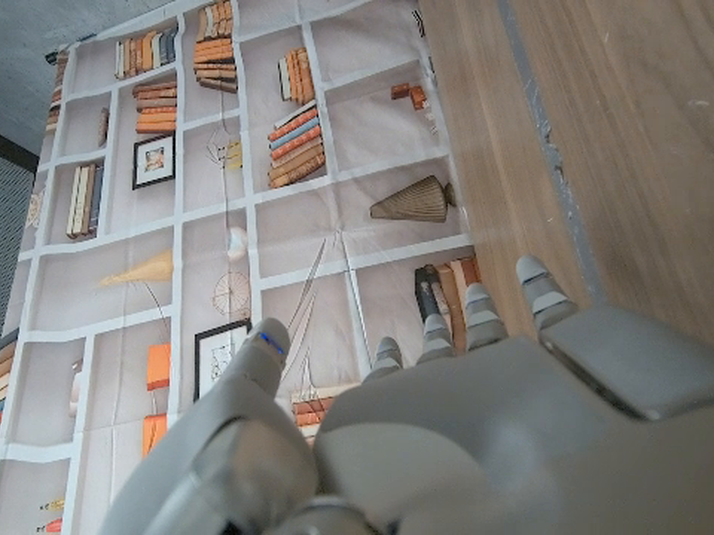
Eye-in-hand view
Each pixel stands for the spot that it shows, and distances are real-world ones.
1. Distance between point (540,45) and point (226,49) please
704 millimetres.
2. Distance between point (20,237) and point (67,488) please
1243 millimetres.
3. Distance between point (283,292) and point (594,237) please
414 millimetres.
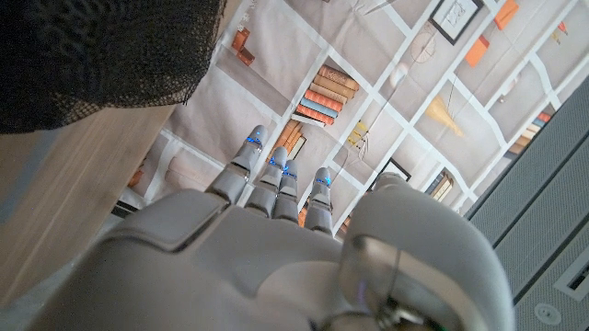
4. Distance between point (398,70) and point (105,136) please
617 millimetres.
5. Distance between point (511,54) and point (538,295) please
1019 millimetres.
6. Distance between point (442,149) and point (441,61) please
222 millimetres.
